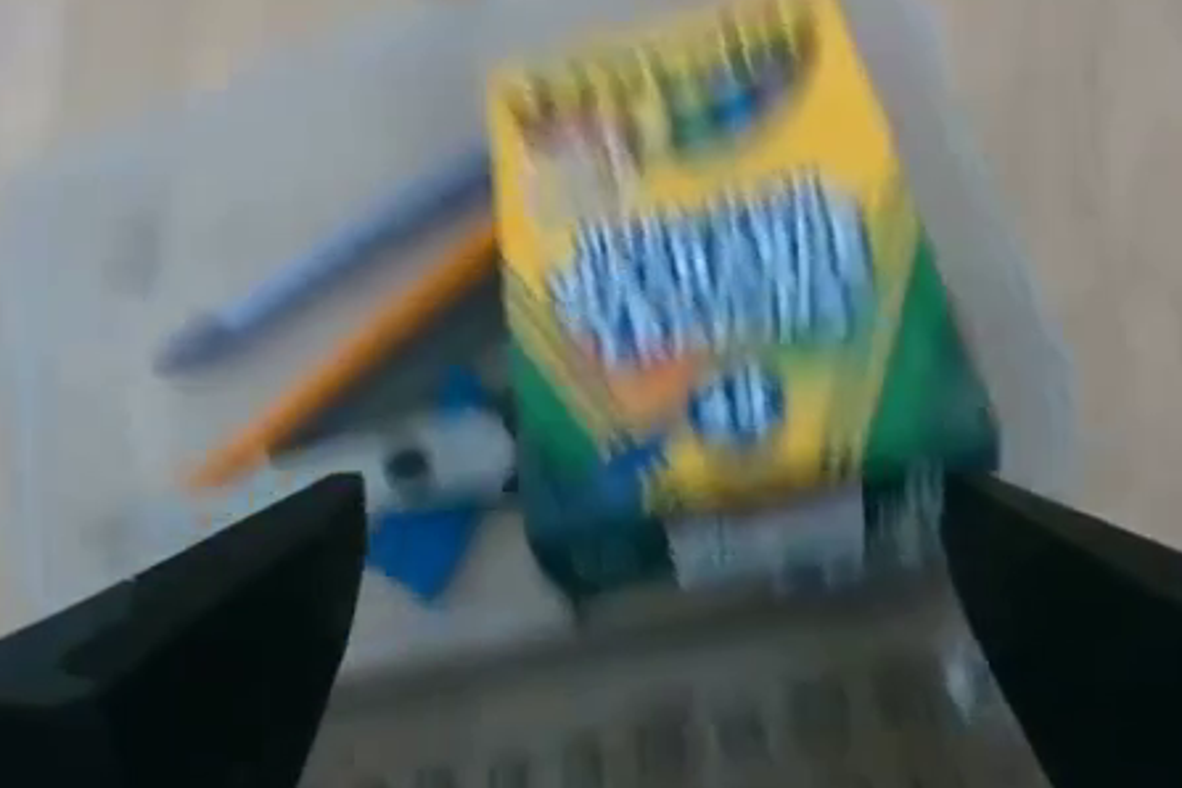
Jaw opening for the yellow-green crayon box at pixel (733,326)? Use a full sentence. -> The real-world width of the yellow-green crayon box at pixel (733,326) is close to 7.2 cm.
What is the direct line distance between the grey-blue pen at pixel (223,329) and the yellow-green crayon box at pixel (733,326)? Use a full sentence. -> The estimated distance from the yellow-green crayon box at pixel (733,326) to the grey-blue pen at pixel (223,329) is 14.3 cm.
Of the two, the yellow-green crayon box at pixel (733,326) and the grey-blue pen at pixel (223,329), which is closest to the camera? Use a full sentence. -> Of the yellow-green crayon box at pixel (733,326) and the grey-blue pen at pixel (223,329), the lower depth value goes to the yellow-green crayon box.
